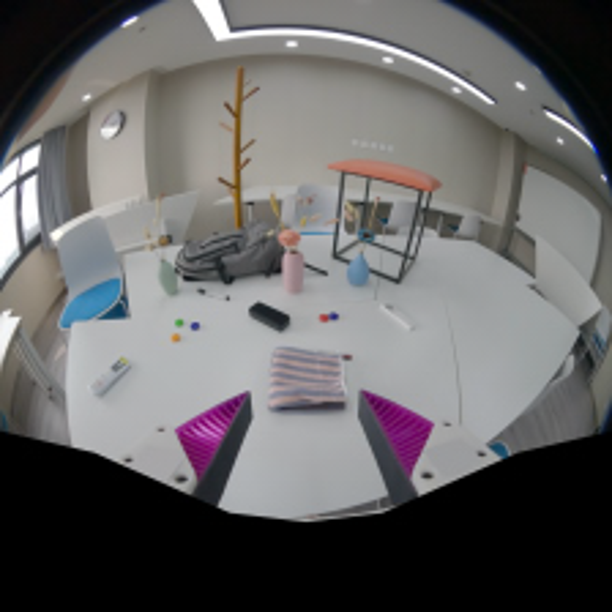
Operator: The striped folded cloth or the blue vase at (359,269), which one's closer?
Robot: striped folded cloth
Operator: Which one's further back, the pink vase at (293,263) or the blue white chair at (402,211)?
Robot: blue white chair
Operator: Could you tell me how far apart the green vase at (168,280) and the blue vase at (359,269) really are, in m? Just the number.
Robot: 0.719
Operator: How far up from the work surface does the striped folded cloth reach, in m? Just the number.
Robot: 0.045
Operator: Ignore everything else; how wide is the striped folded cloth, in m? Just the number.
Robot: 0.165
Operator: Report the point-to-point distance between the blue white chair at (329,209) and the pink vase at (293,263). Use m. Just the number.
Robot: 1.202
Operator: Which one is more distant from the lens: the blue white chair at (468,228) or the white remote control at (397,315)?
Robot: blue white chair
